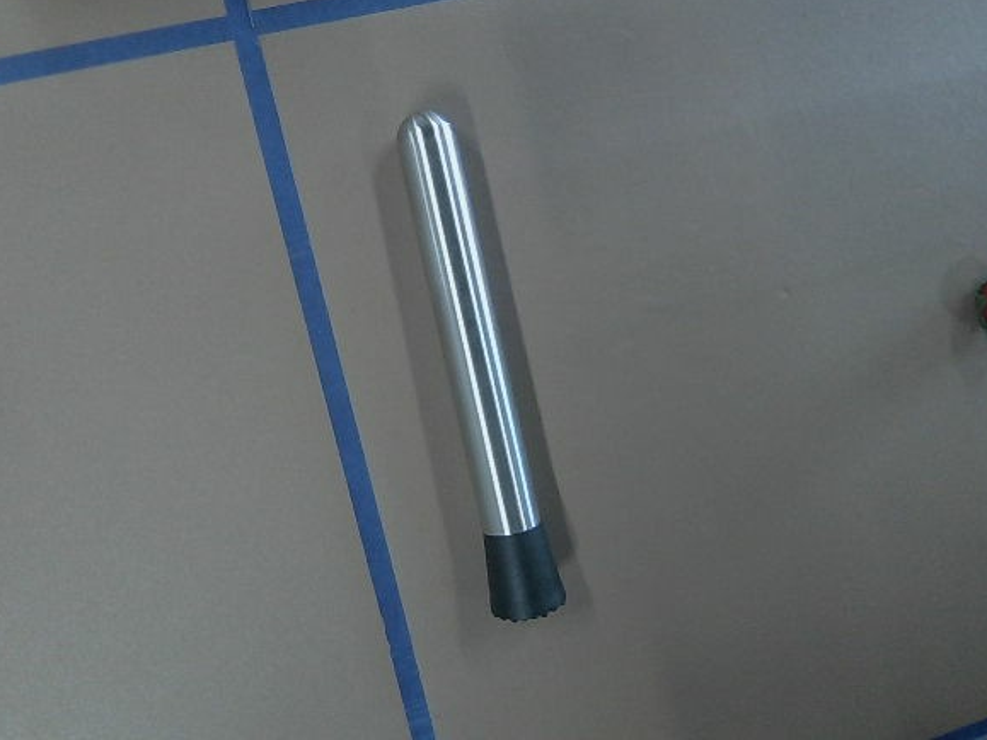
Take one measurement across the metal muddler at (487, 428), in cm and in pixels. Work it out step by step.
Real size: about 20.6 cm
Endpoints: (412, 116), (532, 616)
Size in the image = sqrt((532 - 412)^2 + (616 - 116)^2) = 514 px
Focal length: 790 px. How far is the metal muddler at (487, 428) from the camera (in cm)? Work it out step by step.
Depth = focal length * real size / size in the image = 790 * 20.6 / 514 = 31.7 cm
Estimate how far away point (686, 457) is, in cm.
35.6
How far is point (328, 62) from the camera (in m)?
0.321
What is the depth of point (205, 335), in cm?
31.9
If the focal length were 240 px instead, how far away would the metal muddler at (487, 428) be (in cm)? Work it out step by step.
Depth = focal length * real size / size in the image = 240 * 20.6 / 514 = 9.6 cm
